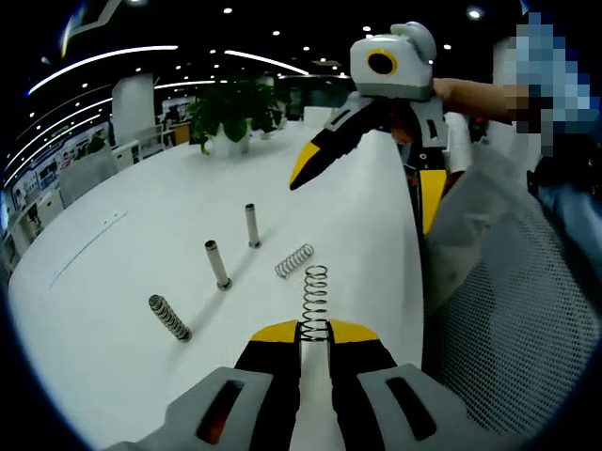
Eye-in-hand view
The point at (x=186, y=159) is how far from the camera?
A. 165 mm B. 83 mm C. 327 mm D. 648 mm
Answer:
D
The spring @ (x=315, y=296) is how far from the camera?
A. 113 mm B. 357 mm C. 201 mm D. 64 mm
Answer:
C
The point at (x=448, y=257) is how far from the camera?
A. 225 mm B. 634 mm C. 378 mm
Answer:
A
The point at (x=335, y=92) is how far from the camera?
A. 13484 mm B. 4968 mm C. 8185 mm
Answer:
B
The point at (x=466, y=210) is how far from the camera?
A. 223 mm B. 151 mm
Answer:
A
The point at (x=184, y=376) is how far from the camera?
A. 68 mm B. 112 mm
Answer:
B
